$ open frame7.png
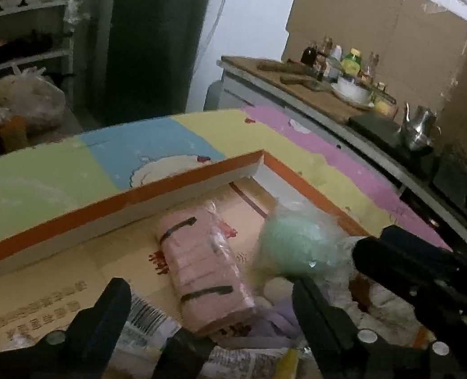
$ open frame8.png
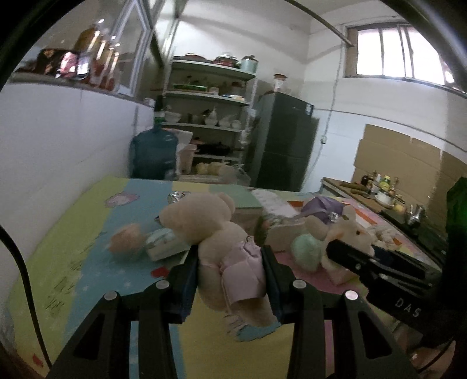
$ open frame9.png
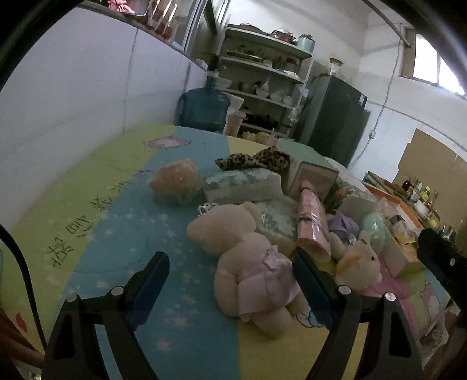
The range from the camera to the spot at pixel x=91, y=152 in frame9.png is 24 cm.
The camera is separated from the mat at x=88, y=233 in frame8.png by 22 cm.
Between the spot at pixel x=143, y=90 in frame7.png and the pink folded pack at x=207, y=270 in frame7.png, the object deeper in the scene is the spot at pixel x=143, y=90 in frame7.png.
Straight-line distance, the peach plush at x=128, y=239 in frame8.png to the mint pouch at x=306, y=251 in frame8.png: 24 cm.
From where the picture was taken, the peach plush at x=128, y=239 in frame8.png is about 19 cm away.
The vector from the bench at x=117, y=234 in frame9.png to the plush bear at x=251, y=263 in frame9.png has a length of 12 cm.
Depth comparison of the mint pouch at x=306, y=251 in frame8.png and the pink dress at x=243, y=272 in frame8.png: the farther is the mint pouch.
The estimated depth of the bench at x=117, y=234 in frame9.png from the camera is 13 cm.
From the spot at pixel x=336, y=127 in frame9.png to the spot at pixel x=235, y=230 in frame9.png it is 209 cm.
